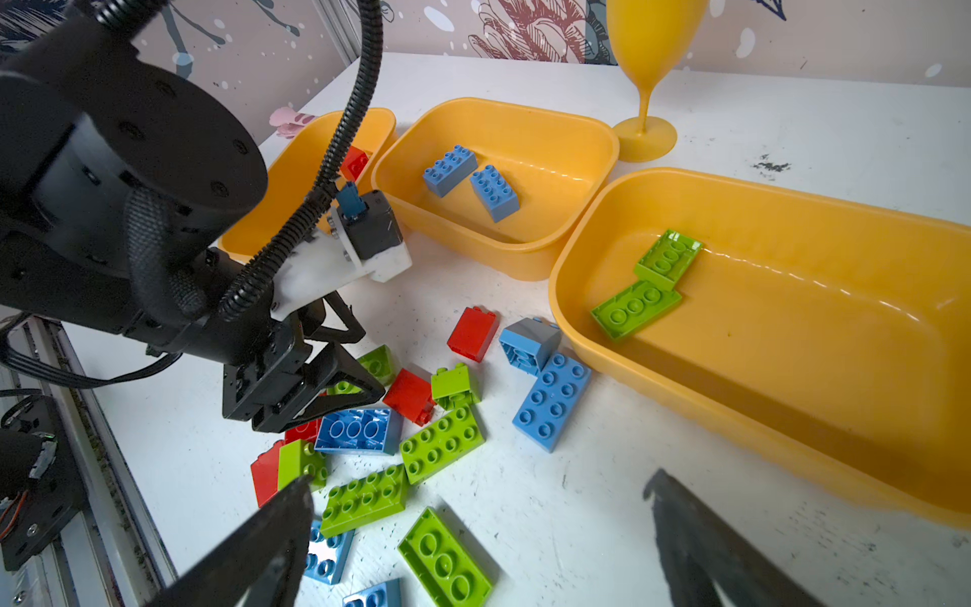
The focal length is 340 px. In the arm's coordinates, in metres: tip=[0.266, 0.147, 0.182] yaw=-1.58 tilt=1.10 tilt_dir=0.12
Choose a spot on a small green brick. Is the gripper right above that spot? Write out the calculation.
Small green brick: at (453, 580)
Where the gripper would land: (545, 527)
Error right in the picture: about -0.060 m
Error up in the picture: about -0.027 m
Picture right, in the arm's axes = (cos(yaw), sin(yaw)) = (cos(-1.58), sin(-1.58)) = (-0.009, -1.000)
Picture up, in the arm's axes = (-sin(yaw), cos(yaw)) = (1.000, -0.009)
Move = error right * picture right + error up * picture up = -0.060 * (-0.009, -1.000) + (-0.027) * (1.000, -0.009) = (-0.026, 0.060) m
New position = tip + move = (0.266, 0.147) + (-0.026, 0.060) = (0.240, 0.207) m
Distance to move = sqrt((-0.026)^2 + 0.060^2) = 0.065 m
Lined up (within 0.02 m)? 0.065 >= 0.02, so no
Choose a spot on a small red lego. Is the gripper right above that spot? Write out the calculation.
Small red lego: at (477, 327)
Where the gripper would land: (545, 527)
Error right in the picture: about -0.042 m
Error up in the picture: about 0.142 m
Picture right, in the arm's axes = (cos(yaw), sin(yaw)) = (cos(-1.58), sin(-1.58)) = (-0.009, -1.000)
Picture up, in the arm's axes = (-sin(yaw), cos(yaw)) = (1.000, -0.009)
Move = error right * picture right + error up * picture up = -0.042 * (-0.009, -1.000) + 0.142 * (1.000, -0.009) = (0.142, 0.041) m
New position = tip + move = (0.266, 0.147) + (0.142, 0.041) = (0.408, 0.188) m
Distance to move = sqrt(0.142^2 + 0.041^2) = 0.148 m
Lined up (within 0.02 m)? 0.148 >= 0.02, so no
